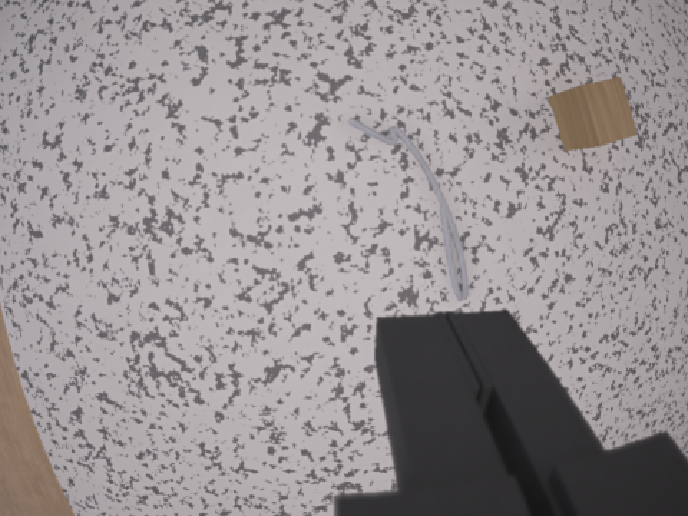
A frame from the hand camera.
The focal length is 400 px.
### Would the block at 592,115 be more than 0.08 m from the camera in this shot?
Yes.

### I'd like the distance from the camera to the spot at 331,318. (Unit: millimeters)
212 mm.

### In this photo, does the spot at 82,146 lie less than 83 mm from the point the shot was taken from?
No.

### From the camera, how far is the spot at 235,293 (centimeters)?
20.4 cm.

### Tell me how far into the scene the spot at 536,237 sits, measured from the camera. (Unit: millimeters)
218 mm.

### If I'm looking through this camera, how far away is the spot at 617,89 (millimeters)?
175 mm.

